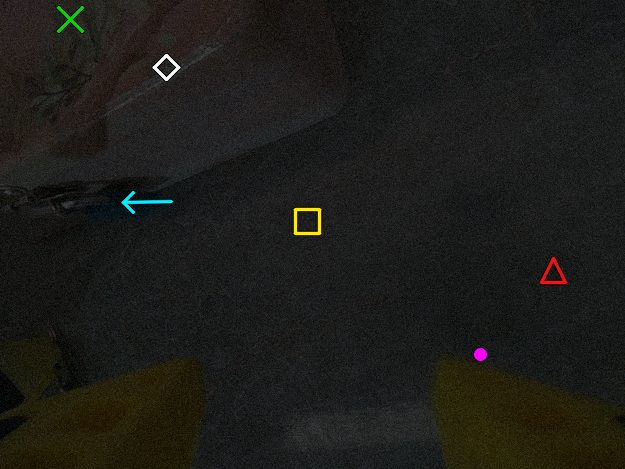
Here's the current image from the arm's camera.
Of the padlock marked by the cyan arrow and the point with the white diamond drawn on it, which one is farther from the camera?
padlock marked by the cyan arrow
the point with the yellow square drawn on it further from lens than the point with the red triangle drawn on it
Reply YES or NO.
YES
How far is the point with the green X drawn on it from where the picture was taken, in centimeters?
10.7
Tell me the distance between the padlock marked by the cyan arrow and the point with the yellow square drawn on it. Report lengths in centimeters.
8.4
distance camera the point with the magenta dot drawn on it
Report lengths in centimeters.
15.2
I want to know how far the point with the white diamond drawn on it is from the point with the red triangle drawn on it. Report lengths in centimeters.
14.5
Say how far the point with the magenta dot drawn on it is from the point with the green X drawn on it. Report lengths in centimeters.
18.0
